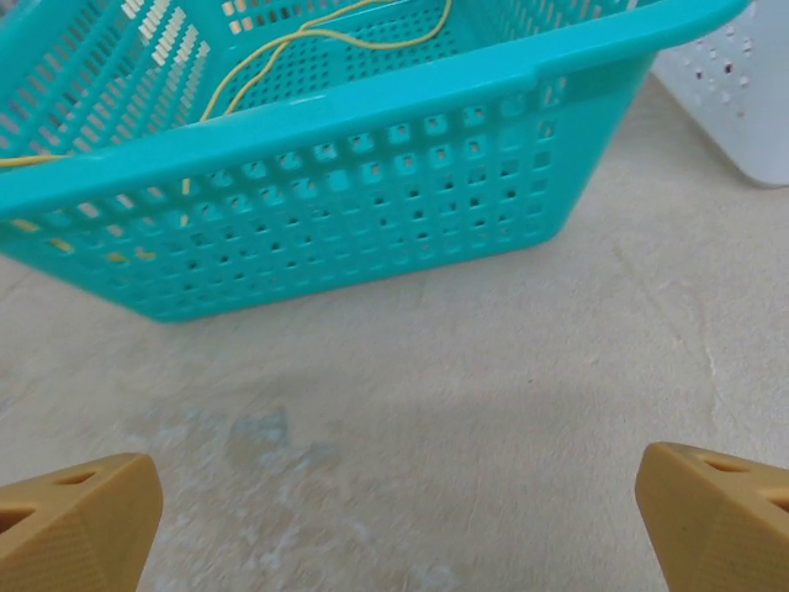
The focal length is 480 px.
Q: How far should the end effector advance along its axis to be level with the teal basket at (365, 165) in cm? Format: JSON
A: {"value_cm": 7.8}
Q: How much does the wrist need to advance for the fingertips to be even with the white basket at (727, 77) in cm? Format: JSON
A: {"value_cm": 13.3}
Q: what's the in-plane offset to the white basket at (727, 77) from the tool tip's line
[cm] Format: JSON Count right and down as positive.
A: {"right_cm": 12.9, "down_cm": -6.6}
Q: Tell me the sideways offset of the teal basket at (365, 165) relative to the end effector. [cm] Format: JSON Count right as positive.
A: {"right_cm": -0.9}
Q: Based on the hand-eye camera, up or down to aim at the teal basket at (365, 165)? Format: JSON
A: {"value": "up"}
